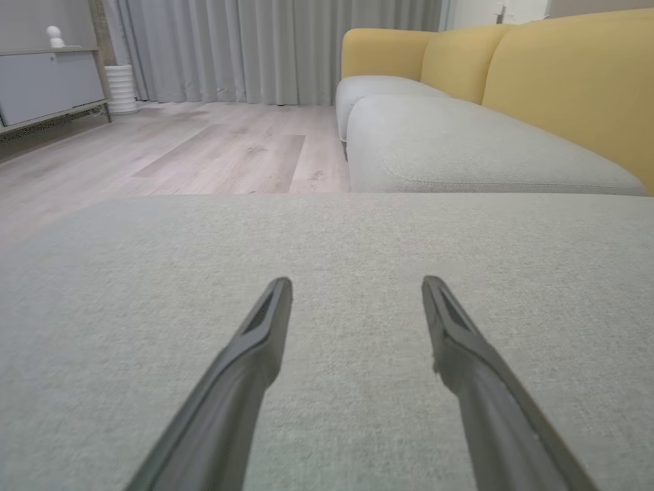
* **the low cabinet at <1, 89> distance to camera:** 169.9cm.
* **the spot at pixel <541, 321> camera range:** 20.6cm.
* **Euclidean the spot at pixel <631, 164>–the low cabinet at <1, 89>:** 256.2cm.
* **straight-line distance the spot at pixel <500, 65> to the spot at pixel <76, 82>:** 249.0cm.
